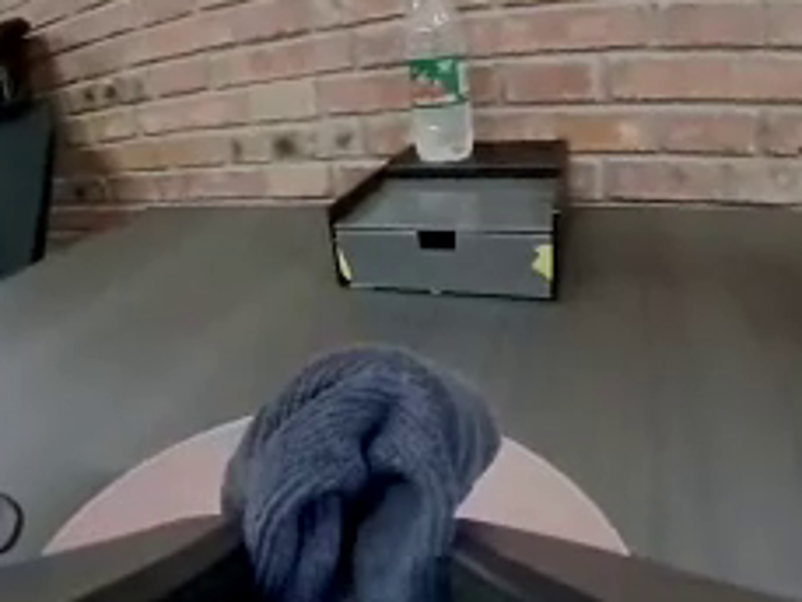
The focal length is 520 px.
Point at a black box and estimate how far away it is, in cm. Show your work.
Location: (478, 222)
Endpoints: (330, 208), (558, 220)
Apparent span = sqrt((558 - 330)^2 + (220 - 208)^2) = 228 px
Actual span: about 20.5 cm
Distance from the camera = focal length * actual span / apparent span = 520 * 20.5 / 228 = 46.8 cm
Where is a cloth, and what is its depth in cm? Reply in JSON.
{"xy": [355, 474], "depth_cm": 8.6}
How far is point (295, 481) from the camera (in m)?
0.085
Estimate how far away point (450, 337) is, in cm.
39.3
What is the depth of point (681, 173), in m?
0.545
